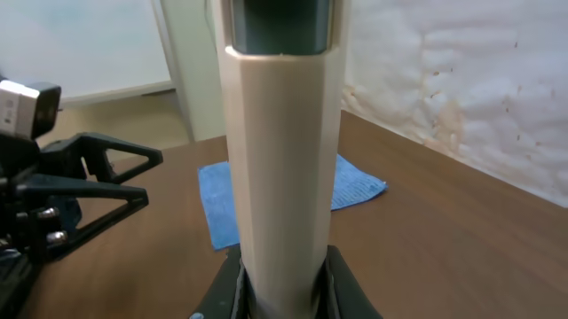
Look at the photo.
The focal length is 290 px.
Tell me which of point 205,39 and point 542,176 is more distant from the lens. Return JSON. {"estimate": "point 205,39"}
Depth to point 472,229, please. Use cm. Return JSON. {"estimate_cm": 40.4}
I'm checking: point 331,258 further than 3.5 cm from the camera? Return JSON. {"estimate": true}
Farther one, point 110,83 or point 455,288? Return JSON. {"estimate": "point 110,83"}
Can you tell if point 534,280 is more than 20 cm away from the camera? Return JSON. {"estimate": true}
